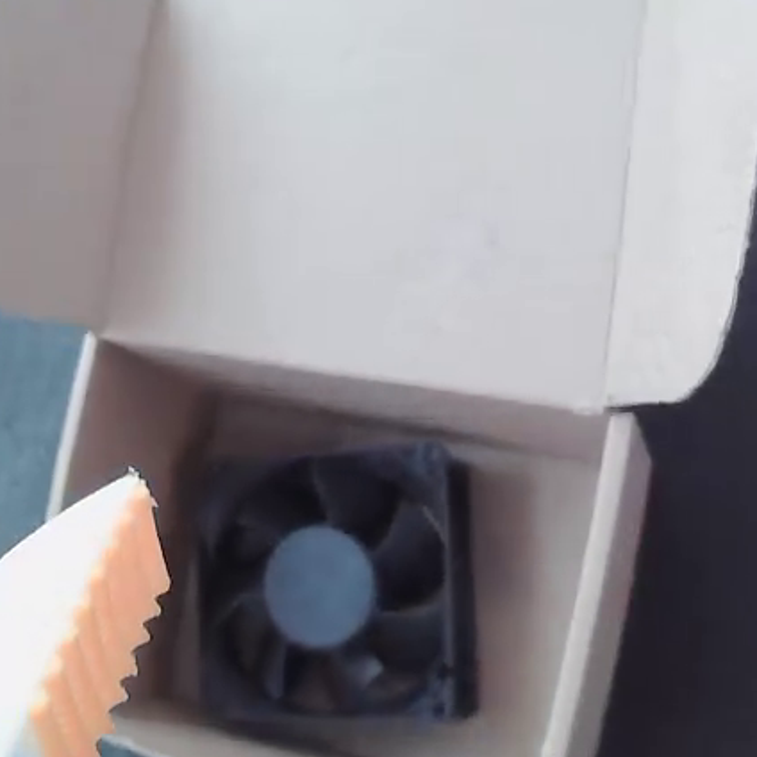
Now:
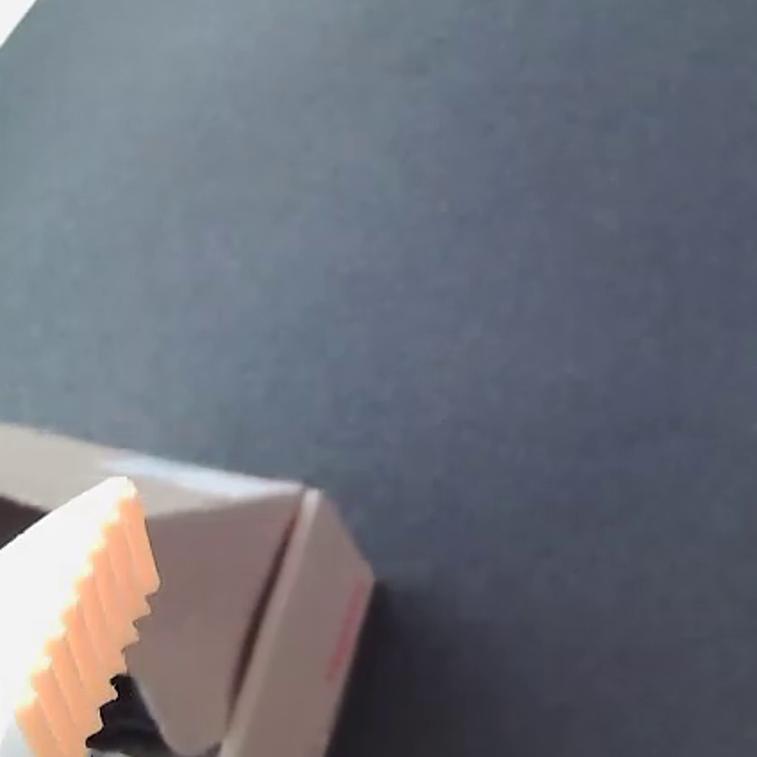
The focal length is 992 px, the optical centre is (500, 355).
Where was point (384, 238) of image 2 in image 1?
hidden
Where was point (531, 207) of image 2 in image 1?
out of view
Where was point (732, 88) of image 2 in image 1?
out of view
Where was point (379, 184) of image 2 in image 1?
out of view
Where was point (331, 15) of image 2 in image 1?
out of view
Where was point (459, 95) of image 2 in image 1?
out of view
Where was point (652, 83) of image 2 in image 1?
out of view
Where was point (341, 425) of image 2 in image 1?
hidden
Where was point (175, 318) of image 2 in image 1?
hidden
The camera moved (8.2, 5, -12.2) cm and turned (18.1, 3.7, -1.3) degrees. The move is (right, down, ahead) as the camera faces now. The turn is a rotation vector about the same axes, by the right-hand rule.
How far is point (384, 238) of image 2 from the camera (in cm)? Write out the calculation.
Same point in image 1: hidden, so can't triangulate
Estimated depth ≈ 54.9 cm
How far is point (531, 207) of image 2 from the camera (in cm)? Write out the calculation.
Same point in image 1: out of view, so can't triangulate
Estimated depth ≈ 54.5 cm
